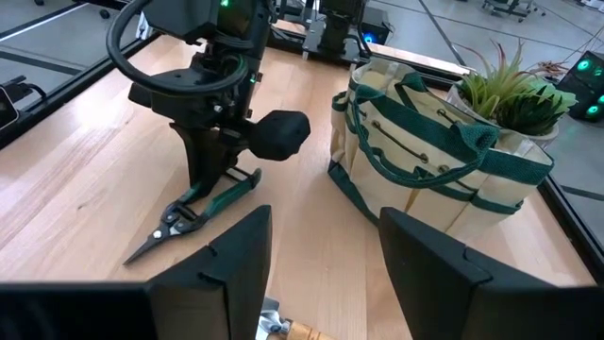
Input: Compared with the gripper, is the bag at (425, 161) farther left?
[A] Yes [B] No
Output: B
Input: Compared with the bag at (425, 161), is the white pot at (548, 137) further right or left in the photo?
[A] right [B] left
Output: A
